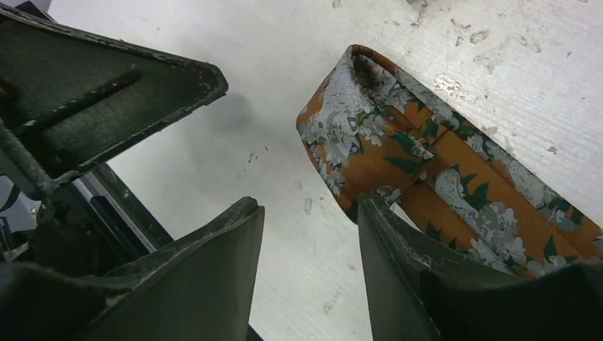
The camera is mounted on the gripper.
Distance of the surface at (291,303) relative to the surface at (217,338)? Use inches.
7.3
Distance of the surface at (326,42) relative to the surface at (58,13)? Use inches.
14.6
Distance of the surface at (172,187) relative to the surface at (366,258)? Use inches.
9.6
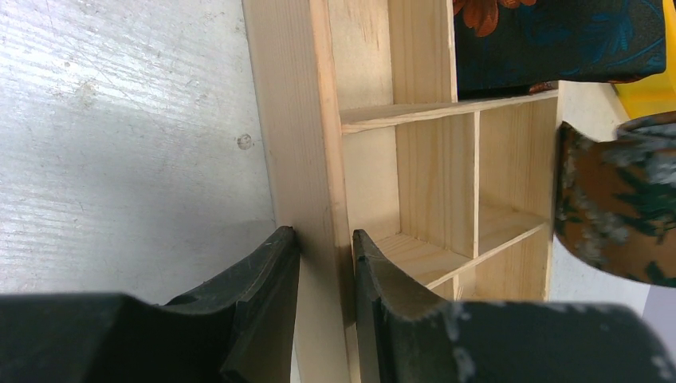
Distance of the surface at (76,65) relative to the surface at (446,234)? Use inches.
6.8
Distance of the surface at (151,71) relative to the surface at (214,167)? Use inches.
1.7
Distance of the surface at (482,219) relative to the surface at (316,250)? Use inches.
5.0
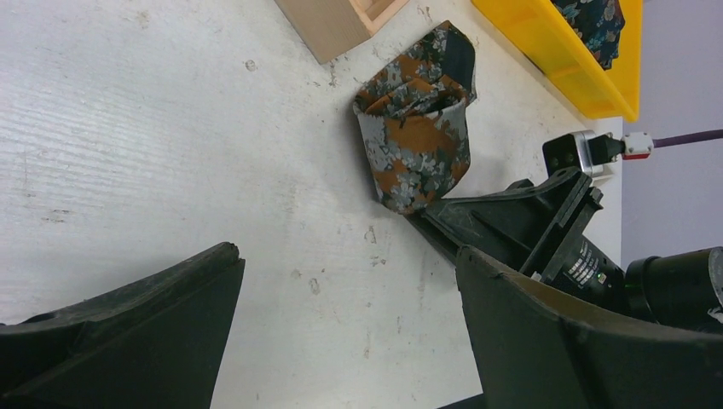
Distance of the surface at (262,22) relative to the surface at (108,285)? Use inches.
6.7
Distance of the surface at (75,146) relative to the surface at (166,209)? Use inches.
1.9
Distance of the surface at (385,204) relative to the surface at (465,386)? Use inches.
8.5
